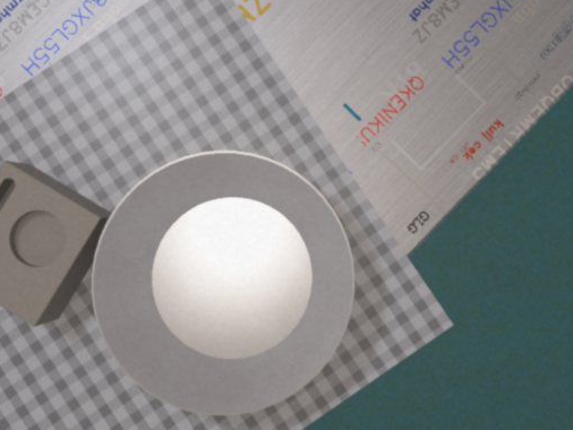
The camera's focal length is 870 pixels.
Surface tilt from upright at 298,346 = 40 degrees
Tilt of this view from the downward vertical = 5 degrees
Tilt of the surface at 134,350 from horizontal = 52 degrees
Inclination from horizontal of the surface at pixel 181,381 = 52 degrees
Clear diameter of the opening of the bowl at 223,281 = 7 inches
